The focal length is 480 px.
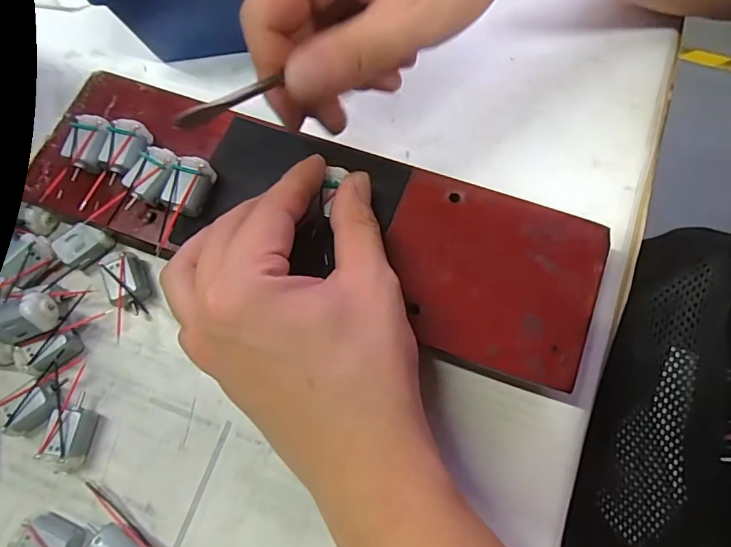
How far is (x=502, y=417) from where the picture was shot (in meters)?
0.232

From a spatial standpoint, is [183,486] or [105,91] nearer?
[183,486]

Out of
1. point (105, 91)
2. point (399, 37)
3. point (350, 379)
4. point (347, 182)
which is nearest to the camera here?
point (350, 379)

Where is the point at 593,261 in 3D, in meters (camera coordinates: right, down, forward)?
(0.106, -0.006, 0.224)

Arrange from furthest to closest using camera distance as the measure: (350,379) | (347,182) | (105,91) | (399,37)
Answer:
1. (105,91)
2. (347,182)
3. (399,37)
4. (350,379)

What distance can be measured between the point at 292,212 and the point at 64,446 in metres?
0.152

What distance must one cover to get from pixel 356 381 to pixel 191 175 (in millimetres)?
136

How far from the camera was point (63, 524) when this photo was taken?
0.721 feet

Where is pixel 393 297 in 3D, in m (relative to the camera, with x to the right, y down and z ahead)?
(0.011, 0.009, 0.183)

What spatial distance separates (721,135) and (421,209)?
1323mm

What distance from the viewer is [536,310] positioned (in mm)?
221

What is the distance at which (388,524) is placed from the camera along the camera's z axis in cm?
15.7

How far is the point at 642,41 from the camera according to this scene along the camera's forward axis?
28.9 centimetres

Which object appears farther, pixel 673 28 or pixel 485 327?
pixel 673 28

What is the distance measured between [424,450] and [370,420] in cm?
2.1

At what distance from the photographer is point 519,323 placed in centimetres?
22.0

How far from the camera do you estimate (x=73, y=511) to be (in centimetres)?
22.7

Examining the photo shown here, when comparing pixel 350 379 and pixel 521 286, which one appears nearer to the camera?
pixel 350 379

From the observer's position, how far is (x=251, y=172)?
246mm

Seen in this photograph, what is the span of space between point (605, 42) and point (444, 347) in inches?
8.50

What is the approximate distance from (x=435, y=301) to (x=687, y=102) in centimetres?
129.2

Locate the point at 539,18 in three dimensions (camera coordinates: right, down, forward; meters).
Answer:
(0.106, -0.155, 0.295)

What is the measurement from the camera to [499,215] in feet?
0.767
